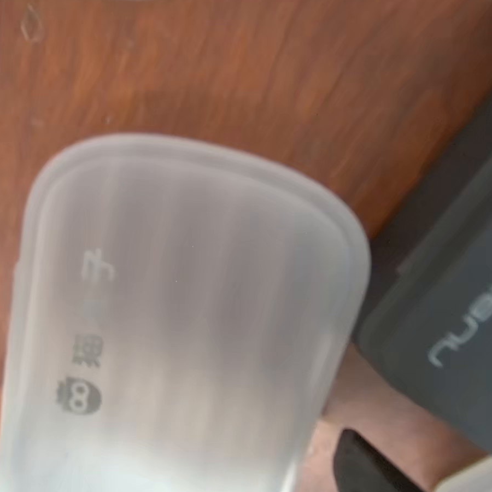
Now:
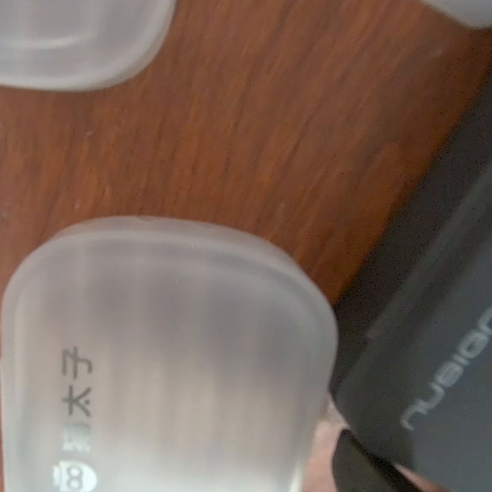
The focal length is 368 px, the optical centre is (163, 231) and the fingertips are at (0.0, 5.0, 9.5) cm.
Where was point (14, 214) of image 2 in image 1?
[43, 122]
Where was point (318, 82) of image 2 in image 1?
[368, 14]
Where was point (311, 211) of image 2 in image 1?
[347, 149]
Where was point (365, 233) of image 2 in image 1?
[401, 177]
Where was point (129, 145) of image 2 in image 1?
[169, 61]
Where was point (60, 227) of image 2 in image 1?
[90, 140]
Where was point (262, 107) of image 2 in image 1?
[309, 35]
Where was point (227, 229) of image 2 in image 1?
[261, 157]
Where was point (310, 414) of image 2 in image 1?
[328, 361]
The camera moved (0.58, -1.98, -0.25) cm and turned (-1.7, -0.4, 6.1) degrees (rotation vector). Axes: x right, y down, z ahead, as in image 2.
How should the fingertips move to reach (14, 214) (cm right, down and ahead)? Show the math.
In image 1: (43, 122)
Lens distortion: small
With the camera's turn undone = (43, 122) rotated by (1.7, 0.4, -6.1) degrees = (33, 124)
Disparity in y = 124 - 214 = -90 px
Pixels from centre = 124 - 231 = -107 px
Depth = (focal length × move down - pixels from centre × move ahead) / disparity = (368 × (-1.98) - (-107) × (-0.25)) / (-90) = (-728.64 - 26.75) / (-90) = -755.39 / (-90) = 8.4 cm
Right of the camera = (x - centre x) × depth / focal length = (14 - 163) × 8.4 / 368 = -3.4 cm
Down from the camera = (y - centre y) × depth / focal length = (214 - 231) × 8.4 / 368 = -0.4 cm
From the fingertips = (right, down, depth) - fingertips = (-3.4, -0.4, 8.4) - (0.0, 5.0, 9.5) = (-3.4, -5.4, -1.1) cm
Between the fingers? no
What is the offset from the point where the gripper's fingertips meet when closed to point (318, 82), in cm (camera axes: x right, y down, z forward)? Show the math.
In image 1: (368, 14)
Lens distortion: small
With the camera's turn undone = (368, 14) rotated by (1.7, 0.4, -6.1) degrees = (350, -23)
Disparity in y = -23 - 82 = -105 px
Pixels from centre = -23 - 231 = -254 px
Depth = (focal length × move down - pixels from centre × move ahead) / disparity = (368 × (-1.98) - (-254) × (-0.25)) / (-105) = (-728.64 - 63.5) / (-105) = -792.14 / (-105) = 7.5 cm
Right of the camera ≈ 3.2 cm
Down from the camera ≈ -2.9 cm
From the fingertips = (right, down, depth) - fingertips = (3.2, -2.9, 7.5) - (0.0, 5.0, 9.5) = (3.2, -7.9, -2.0) cm
Between the fingers? no
